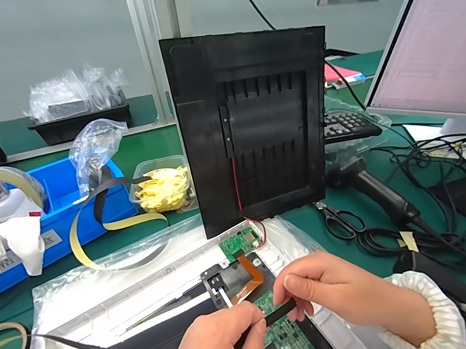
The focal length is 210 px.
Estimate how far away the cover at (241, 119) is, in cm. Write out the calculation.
Edges: (216, 34), (214, 237)
Actual size ≈ 32.4 cm
Apparent size = √((216 − 214)² + (237 − 34)²) = 203 px
Distance from the camera = focal length × actual size ÷ apparent size = 210 × 32.4 ÷ 203 = 33.5 cm
